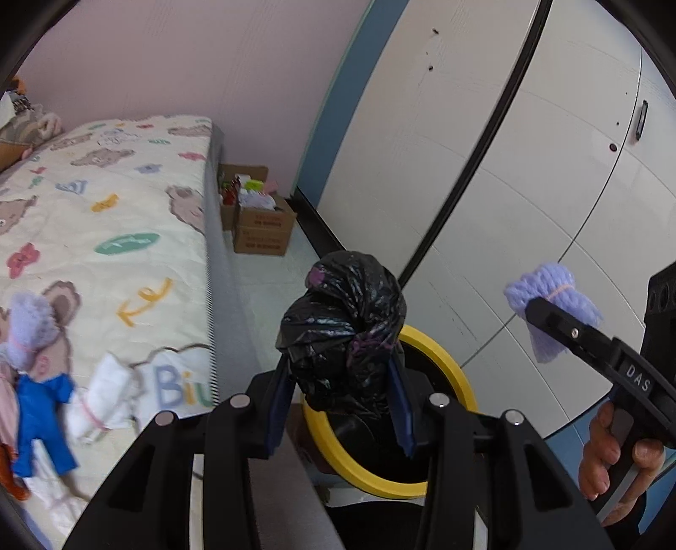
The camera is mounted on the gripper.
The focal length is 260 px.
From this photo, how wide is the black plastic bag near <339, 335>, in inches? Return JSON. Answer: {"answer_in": 1.8}
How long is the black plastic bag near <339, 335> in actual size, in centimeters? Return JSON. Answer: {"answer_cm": 6.7}
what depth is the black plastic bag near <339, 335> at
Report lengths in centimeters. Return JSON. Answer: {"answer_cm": 9.3}
